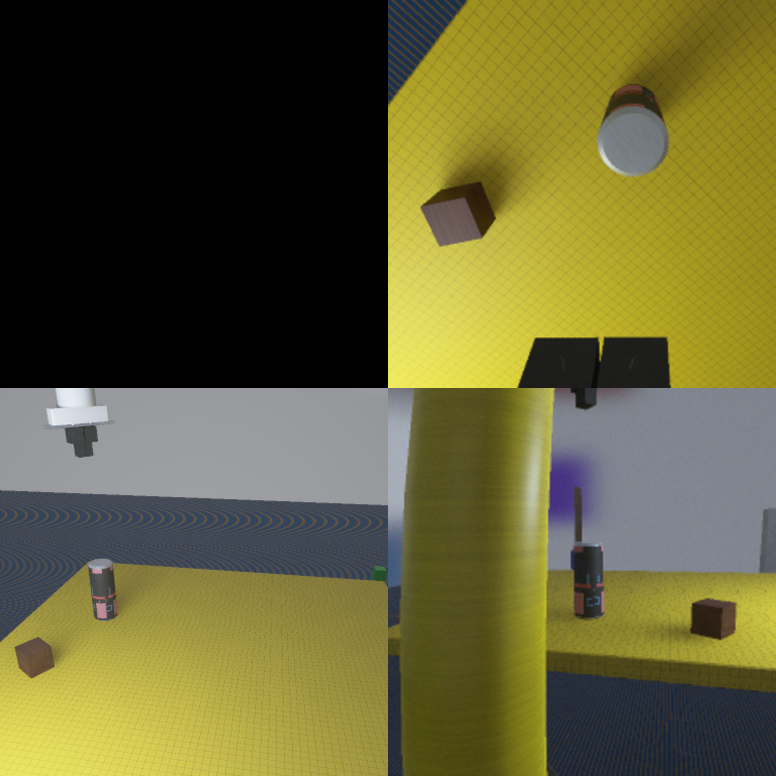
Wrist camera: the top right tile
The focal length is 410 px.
- Could you estimate how much farther pixel (483, 299) is from the camera than the can located at (633, 132)? A rough figure will do.
- Pixel (483, 299) sits 24 cm further back.
- Give me the depth of pixel (401, 285). A rough figure will do.
- Maybe 54 cm.
- Judging from the image, how far is the can located at (633, 132) from the block located at (458, 213)? A rough figure will do.
- About 22 cm apart.
- How far away from the viewer does pixel (688, 183) sit? A rough figure will do.
- Roughly 44 cm from the viewpoint.
- Taking 83 cm as the threshold, is the block located at (458, 213) beyond it from the camera? (Y/N)
- N.
- Quick check: how far is pixel (714, 380) from pixel (401, 285)? A rough figure will do.
- It comes to 43 cm.
- At what distance from the camera does pixel (544, 219) appear? A rough figure will do.
- Its depth is about 48 cm.
